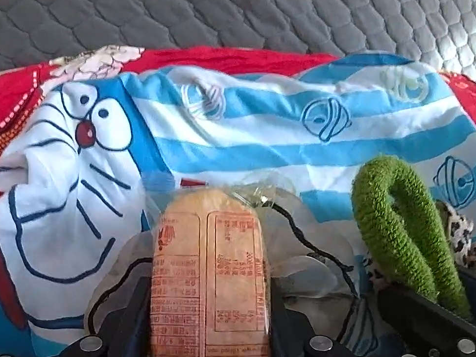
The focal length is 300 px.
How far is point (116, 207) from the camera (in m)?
0.163
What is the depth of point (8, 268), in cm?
10.1
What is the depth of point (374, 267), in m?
0.128
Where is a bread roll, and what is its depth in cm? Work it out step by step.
Location: (208, 288)
Edges: (150, 310), (265, 304)
Span in the image = sqrt((265 - 150)**2 + (310 - 304)**2) = 115 px
Real span ~ 3.7 cm
Depth = focal length * real span / span in the image = 300 * 3.7 / 115 = 9.7 cm
